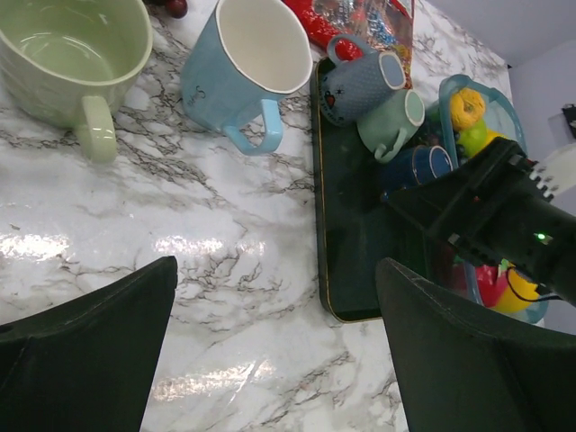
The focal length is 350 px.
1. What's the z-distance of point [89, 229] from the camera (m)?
0.270 m
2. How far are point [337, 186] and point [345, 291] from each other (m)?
0.125 m
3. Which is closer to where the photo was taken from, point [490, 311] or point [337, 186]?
Point [490, 311]
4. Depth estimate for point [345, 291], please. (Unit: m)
0.410 m
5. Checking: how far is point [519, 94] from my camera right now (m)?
0.856 m
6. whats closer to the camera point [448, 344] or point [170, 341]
Point [448, 344]
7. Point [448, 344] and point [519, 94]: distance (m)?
0.997 m
